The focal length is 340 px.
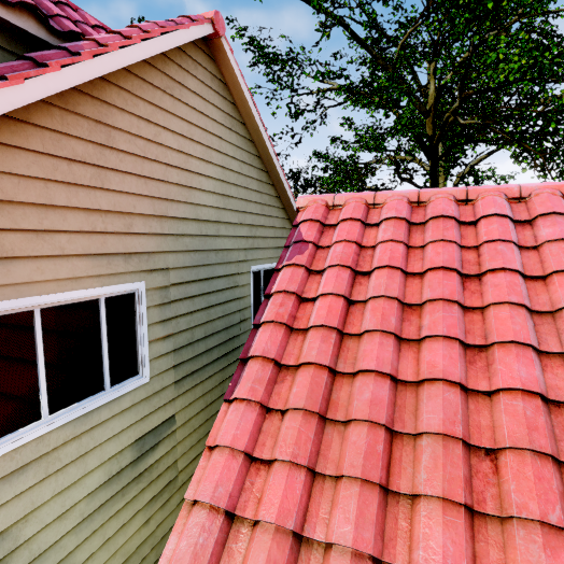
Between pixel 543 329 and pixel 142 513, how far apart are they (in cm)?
542

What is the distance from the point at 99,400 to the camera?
4170 millimetres

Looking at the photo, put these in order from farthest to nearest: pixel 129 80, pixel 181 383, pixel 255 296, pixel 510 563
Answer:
pixel 255 296, pixel 181 383, pixel 129 80, pixel 510 563

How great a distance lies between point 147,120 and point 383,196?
10.9ft

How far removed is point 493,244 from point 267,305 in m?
2.52

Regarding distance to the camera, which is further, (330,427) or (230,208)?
(230,208)

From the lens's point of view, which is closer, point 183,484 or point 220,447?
point 220,447

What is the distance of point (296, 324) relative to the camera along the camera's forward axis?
3.66 meters

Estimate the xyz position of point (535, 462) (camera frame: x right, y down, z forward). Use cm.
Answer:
(172, 122, 228)

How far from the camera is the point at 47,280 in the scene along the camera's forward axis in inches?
141

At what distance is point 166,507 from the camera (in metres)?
5.33

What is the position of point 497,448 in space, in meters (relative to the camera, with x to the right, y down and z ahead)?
(1.56, 1.20, 2.43)

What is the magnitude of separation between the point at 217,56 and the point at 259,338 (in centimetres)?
510

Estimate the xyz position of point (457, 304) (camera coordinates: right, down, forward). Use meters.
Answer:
(1.70, 0.21, 3.24)

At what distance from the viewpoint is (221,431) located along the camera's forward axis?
3094mm

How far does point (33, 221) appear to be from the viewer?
3420 millimetres

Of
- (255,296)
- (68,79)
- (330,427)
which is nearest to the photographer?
(330,427)

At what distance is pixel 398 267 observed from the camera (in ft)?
12.1

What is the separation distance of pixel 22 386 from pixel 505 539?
4.17m

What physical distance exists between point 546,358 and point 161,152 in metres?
5.07

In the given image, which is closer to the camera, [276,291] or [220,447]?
[220,447]

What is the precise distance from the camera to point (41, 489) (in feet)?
11.8

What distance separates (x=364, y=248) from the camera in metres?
4.16
